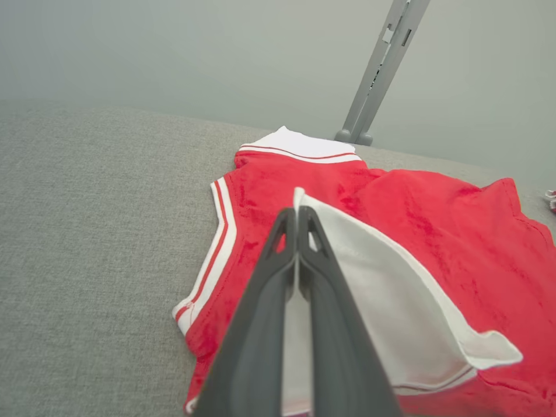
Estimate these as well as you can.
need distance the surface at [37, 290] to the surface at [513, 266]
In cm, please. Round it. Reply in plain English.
About 41 cm apart.
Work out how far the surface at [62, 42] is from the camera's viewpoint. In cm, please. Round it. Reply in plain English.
56 cm from the camera.
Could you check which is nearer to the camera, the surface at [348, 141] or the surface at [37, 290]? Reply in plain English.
The surface at [37, 290] is closer.
